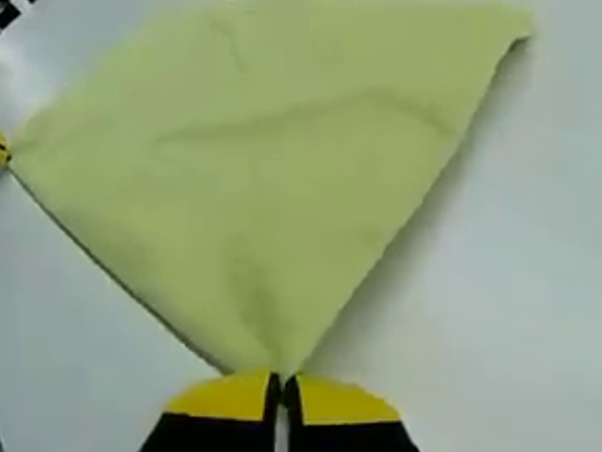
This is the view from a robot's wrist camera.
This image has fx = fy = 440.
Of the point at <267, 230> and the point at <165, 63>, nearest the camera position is the point at <267, 230>.
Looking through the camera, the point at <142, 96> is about 11 in away.
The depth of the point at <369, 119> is 7 in.
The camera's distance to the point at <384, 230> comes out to 6 in.
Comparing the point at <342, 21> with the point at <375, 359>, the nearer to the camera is the point at <375, 359>.
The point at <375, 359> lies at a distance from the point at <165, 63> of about 10 in.
